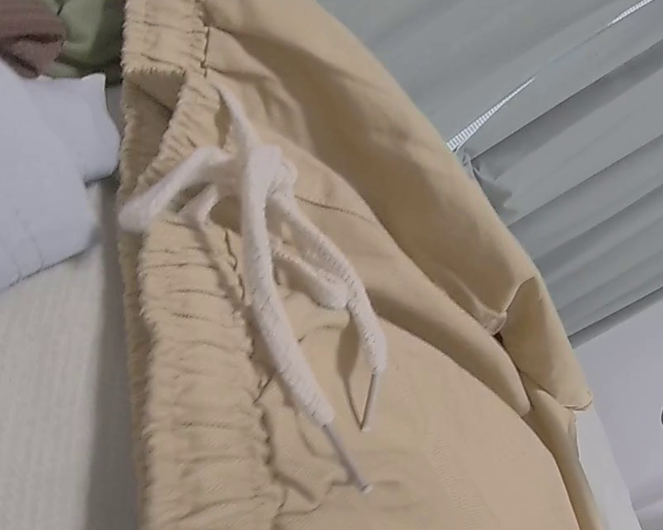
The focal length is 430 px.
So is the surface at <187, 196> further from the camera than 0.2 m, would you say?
No
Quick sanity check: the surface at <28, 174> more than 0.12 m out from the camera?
No
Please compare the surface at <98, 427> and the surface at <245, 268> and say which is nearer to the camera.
The surface at <98, 427>
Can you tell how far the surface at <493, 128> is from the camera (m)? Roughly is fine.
Approximately 1.33 m
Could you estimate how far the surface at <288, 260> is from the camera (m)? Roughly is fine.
Approximately 0.13 m
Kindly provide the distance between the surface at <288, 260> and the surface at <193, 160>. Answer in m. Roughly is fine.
Approximately 0.04 m
